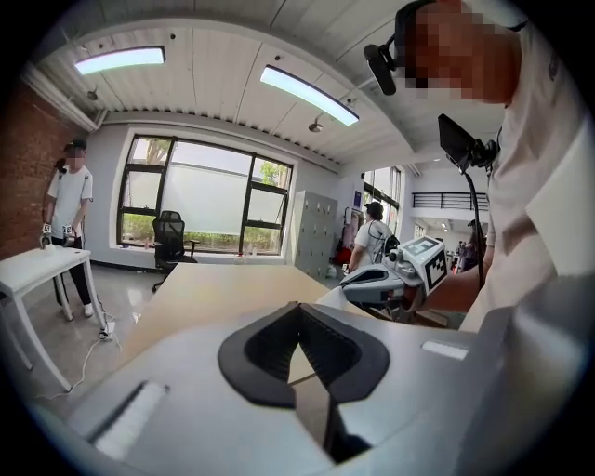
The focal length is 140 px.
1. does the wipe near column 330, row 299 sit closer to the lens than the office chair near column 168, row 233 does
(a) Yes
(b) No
a
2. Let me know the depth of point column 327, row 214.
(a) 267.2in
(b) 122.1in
b
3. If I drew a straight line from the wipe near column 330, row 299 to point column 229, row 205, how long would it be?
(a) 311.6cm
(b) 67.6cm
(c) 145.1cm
a
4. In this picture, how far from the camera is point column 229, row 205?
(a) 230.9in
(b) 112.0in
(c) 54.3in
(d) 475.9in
b
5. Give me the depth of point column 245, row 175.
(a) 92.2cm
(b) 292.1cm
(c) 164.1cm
b
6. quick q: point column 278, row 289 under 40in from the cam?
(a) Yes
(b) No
a
